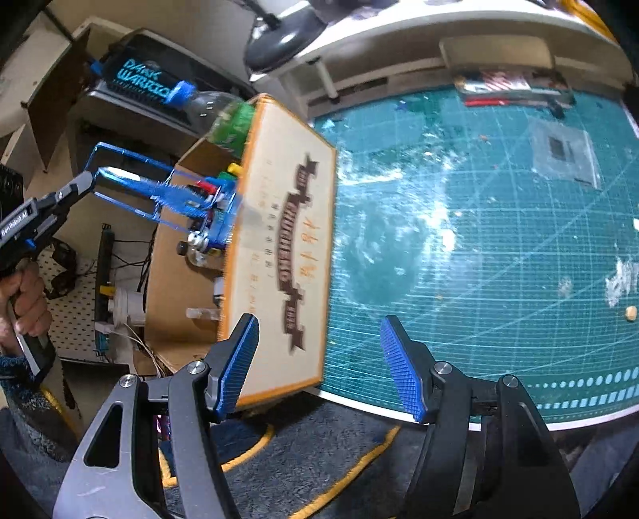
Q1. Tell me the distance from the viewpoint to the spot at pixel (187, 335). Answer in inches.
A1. Somewhere near 14.6 inches.

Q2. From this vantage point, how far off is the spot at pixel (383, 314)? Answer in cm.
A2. 26.4 centimeters, roughly.

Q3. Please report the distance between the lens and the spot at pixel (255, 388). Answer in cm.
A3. Somewhere near 20.8 centimeters.

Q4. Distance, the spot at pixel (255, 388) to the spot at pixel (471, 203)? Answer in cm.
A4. I get 29.0 centimeters.

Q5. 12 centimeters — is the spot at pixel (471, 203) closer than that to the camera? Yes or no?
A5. no

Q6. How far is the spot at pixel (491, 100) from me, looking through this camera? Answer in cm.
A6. Approximately 21.5 centimeters.

